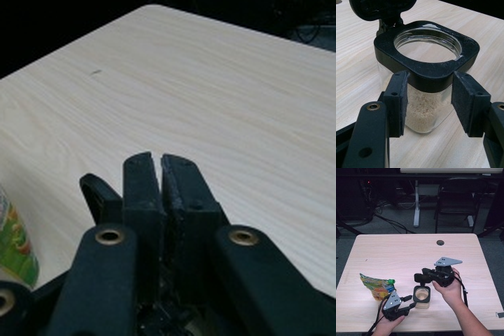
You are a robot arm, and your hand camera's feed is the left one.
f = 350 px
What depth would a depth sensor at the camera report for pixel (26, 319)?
Around 5.3 cm.
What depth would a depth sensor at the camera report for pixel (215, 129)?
Around 38.1 cm.
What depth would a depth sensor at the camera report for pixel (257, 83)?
Around 43.4 cm.
